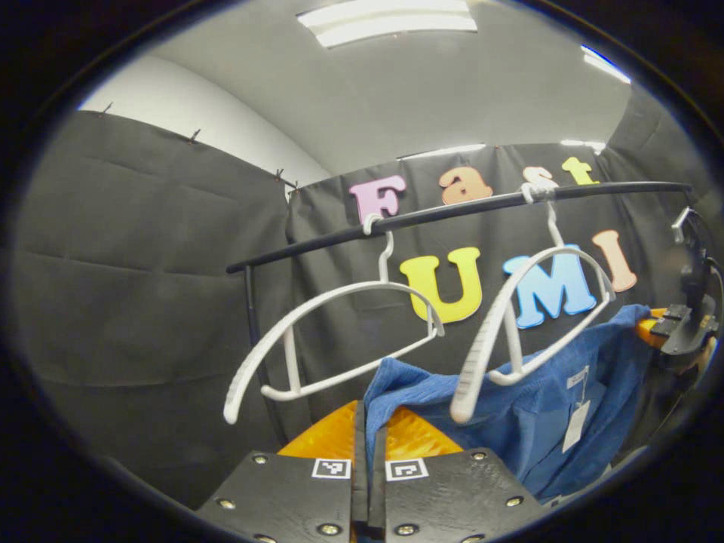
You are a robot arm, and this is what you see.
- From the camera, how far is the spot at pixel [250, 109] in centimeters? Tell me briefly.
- 157.8 centimetres, roughly.
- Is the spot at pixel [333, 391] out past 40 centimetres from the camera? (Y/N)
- Y
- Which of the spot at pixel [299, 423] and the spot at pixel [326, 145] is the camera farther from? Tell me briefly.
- Probably the spot at pixel [326, 145].
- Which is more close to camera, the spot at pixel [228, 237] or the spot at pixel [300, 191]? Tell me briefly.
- The spot at pixel [228, 237] is closer.
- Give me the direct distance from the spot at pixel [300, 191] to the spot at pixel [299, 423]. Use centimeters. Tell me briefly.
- ~136.2 centimetres
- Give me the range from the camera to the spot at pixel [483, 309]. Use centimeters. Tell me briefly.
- It's roughly 79.6 centimetres from the lens.
